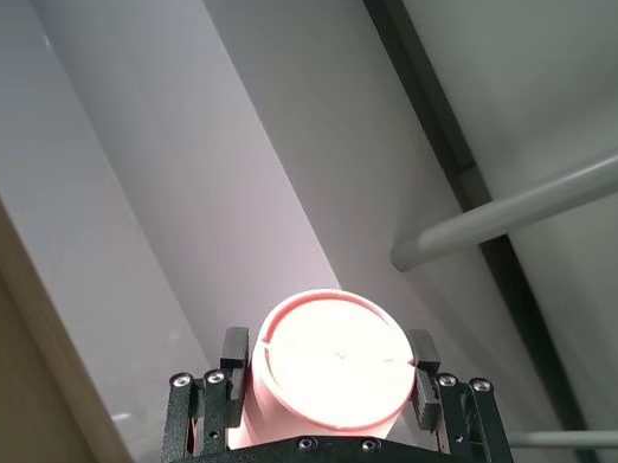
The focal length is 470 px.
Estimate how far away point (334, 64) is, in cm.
77.3
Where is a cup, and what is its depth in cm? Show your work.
Location: (334, 372)
Edges: (250, 370), (414, 359)
Span in pixels = √((414 − 250)² + (370 − 359)²) = 164 px
Real span ≈ 5.6 cm
Distance = focal length × real span ÷ span in pixels = 470 × 5.6 ÷ 164 = 16.0 cm
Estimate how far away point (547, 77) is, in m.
0.700
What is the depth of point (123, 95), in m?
0.918
